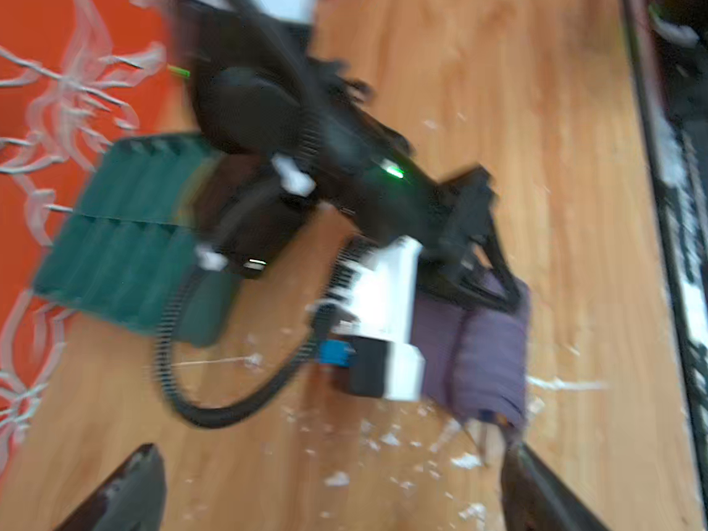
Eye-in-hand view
1. Please estimate how far pixel (48, 178) lies from pixel (41, 197).
A. 3.0 cm B. 1.4 cm C. 6.4 cm
A.
2. Work out how far pixel (41, 197) is from the camera's viewpoint.
A. 29.7 cm B. 233.0 cm C. 117.2 cm D. 59.0 cm
D.
3. How far from pixel (167, 200) is pixel (276, 129)?
A. 36.9 cm B. 72.8 cm
A.
4. depth from camera for pixel (48, 178)
A. 42.0 cm B. 84.9 cm C. 59.7 cm
C.
5. Estimate the true distance between pixel (405, 307) and pixel (429, 252).
A. 3.3 cm B. 0.4 cm C. 1.6 cm D. 0.8 cm
A.
6. How far does pixel (405, 307) lie from the point of view of this shot?
A. 47.0 cm B. 25.2 cm
B.
7. Could you figure out which of pixel (165, 309) and pixel (276, 129) is farther away?
A. pixel (165, 309) B. pixel (276, 129)
A.
